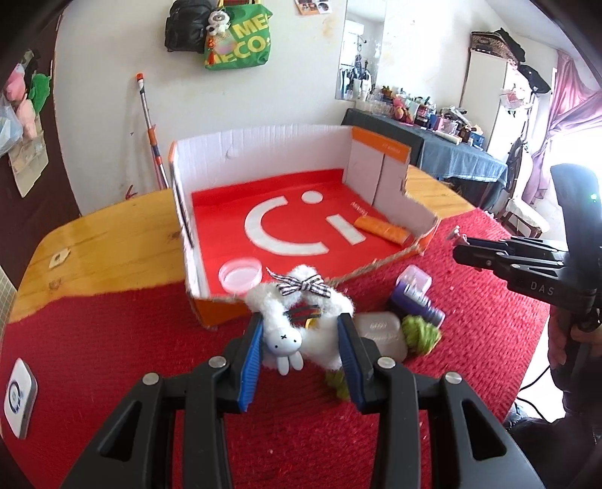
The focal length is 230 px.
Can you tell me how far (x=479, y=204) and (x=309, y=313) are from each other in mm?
2036

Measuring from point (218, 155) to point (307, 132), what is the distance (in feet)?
0.457

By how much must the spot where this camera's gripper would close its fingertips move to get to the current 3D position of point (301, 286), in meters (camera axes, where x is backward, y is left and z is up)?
(0.004, 0.000, 0.021)

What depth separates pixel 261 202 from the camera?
13.19 inches

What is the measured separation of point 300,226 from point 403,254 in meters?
0.143

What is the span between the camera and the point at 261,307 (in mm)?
115

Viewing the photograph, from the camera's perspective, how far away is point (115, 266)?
228mm

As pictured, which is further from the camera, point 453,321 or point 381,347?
point 453,321

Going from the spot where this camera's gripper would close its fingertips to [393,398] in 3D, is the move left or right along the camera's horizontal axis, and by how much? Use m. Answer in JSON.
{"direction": "right", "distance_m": 0.029}

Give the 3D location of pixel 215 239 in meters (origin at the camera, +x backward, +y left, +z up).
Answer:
(-0.267, 0.105, 0.027)

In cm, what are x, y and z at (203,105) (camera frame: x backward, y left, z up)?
(-95.8, 53.1, 84.6)

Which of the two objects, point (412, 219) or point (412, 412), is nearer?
point (412, 412)

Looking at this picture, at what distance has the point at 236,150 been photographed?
28.9 cm

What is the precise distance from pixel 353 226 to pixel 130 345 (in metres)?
0.296

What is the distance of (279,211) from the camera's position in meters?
0.320

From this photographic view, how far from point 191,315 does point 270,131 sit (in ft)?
0.869

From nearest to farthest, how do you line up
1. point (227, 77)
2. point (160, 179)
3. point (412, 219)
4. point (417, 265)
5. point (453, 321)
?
point (453, 321) < point (417, 265) < point (412, 219) < point (227, 77) < point (160, 179)

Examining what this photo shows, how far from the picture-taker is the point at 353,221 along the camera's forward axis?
31.2 cm

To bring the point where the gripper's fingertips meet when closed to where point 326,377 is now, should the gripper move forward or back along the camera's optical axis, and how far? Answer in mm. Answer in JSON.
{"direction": "forward", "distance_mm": 27}

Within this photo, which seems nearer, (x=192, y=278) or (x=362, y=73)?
(x=192, y=278)

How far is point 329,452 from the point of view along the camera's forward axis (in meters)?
0.120

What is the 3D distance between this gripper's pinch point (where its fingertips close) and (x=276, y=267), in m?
0.115

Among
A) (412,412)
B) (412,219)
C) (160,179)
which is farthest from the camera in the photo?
(160,179)

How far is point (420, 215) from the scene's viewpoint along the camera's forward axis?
0.888 ft

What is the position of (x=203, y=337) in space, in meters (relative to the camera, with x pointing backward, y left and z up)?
(-0.178, 0.084, -0.066)

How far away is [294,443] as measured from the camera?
124 mm

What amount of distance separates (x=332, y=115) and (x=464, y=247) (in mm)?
1433
